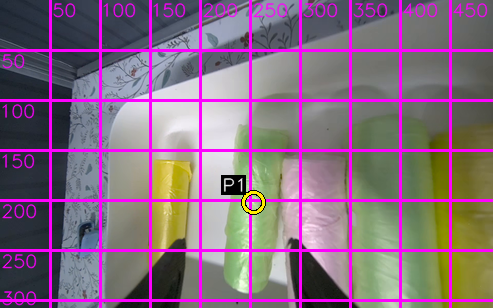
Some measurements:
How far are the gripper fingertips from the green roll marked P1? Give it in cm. 5.6 cm.
